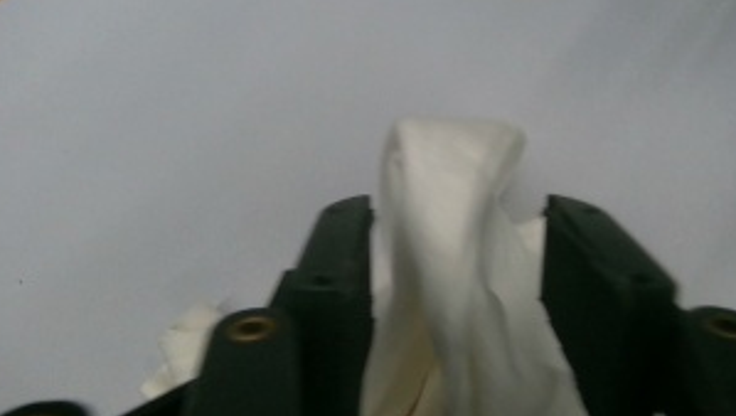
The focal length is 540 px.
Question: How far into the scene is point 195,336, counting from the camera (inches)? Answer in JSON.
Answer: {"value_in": 9.8}

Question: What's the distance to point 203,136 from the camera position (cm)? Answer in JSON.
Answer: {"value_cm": 28.4}

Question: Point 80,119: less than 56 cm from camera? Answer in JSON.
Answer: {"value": true}

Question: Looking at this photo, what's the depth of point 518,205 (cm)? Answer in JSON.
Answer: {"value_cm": 26.8}

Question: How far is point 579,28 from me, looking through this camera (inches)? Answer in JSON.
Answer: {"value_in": 11.7}

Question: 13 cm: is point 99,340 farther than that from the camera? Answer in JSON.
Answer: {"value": true}

